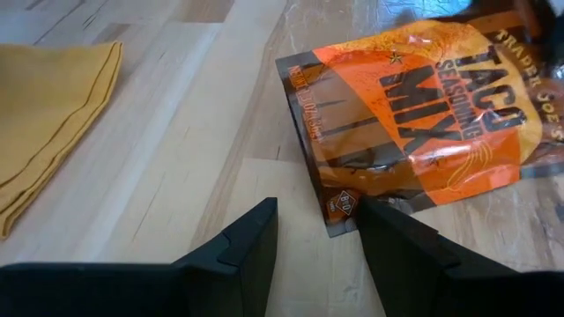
> fingers -> the yellow cloth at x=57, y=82: lateral, vertical, depth?
126 mm left, 44 mm up and 52 mm forward, gripper frame.
> Should the jaws be shifted right to match up with the packet? Answer yes or no.
Yes
